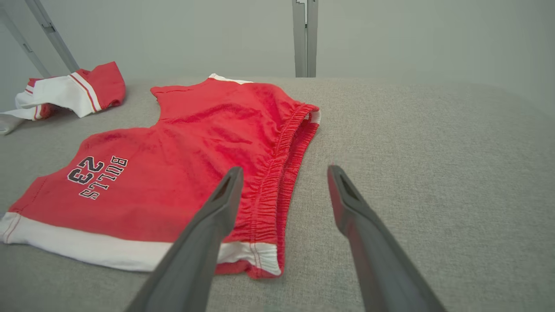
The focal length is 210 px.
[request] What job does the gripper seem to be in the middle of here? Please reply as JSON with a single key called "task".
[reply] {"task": "handling or folding clothes"}
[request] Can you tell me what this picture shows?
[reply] A two-fingered gripper is held over a grey fabric-like surface where red shorts with white trim lie flat, with another red and white piece of cloth crumpled behind them.
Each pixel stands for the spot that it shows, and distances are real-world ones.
[request] Judging from the image, how far is the point at (196, 290) from the point at (166, 260)?
[reply] 1.3 centimetres
[request] Please estimate how far the point at (394, 159) lies from the shorts located at (195, 143).
[reply] 20.8 centimetres
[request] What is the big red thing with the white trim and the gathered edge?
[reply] It looks like a pair of red shorts with Bulls lettering and the number 23.
